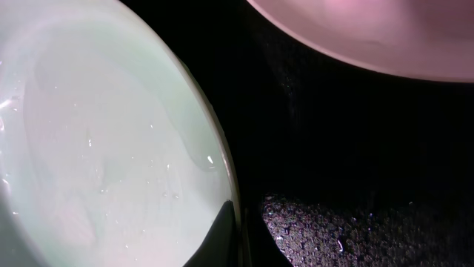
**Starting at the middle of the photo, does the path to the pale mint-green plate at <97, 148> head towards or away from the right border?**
Away from.

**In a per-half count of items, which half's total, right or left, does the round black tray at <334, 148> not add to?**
Left.

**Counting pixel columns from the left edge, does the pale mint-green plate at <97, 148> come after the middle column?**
No.

